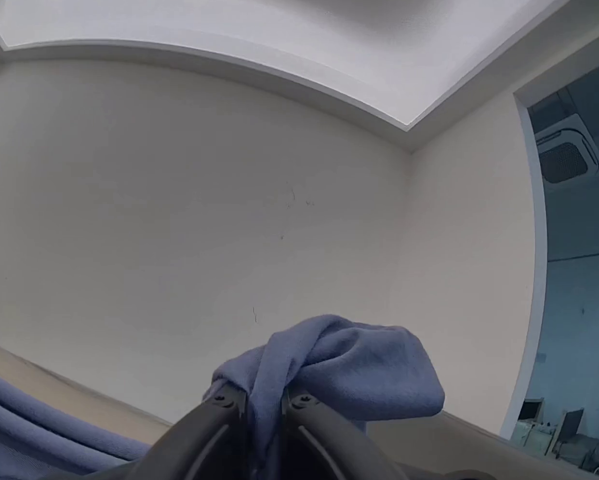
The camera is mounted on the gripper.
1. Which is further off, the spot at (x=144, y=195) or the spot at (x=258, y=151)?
spot at (x=258, y=151)
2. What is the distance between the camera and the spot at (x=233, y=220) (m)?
1.28
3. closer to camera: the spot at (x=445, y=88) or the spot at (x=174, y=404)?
spot at (x=174, y=404)
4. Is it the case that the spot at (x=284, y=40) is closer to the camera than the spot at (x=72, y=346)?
no
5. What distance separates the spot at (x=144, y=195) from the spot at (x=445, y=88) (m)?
1.73
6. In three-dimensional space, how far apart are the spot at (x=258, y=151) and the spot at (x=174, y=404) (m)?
1.33
